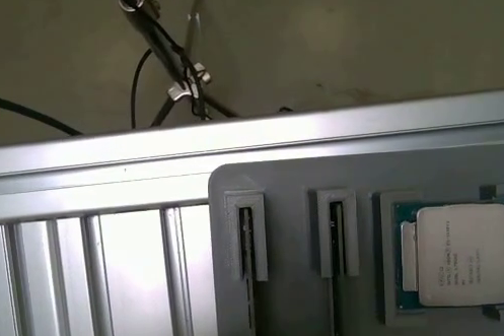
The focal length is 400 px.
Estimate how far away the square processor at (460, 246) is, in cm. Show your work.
True size: about 4.3 cm
Endpoints: (459, 205), (462, 306)
Size in pixels = sqrt((462 - 459)^2 + (306 - 205)^2) = 101 px
Depth = focal length * true size / size in pixels = 400 * 4.3 / 101 = 17.0 cm
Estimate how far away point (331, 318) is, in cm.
17.9
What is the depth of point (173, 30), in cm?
104.8
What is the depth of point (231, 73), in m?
1.046
